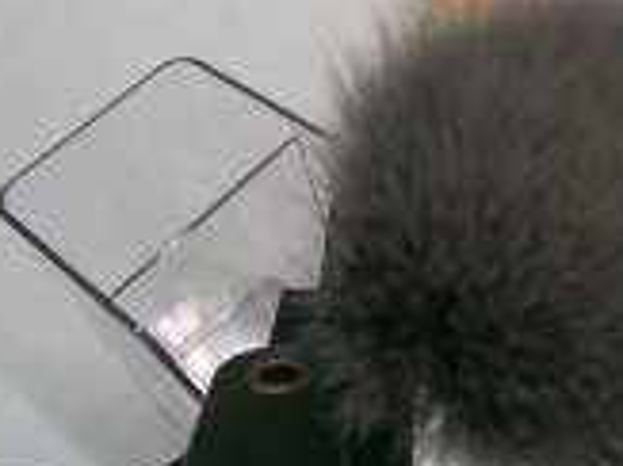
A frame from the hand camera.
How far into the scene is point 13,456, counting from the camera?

It's roughly 27.4 centimeters from the lens.

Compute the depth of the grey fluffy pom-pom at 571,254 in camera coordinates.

I'd say 6.5 centimeters.

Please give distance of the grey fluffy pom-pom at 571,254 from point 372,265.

Just about 1.7 centimeters.

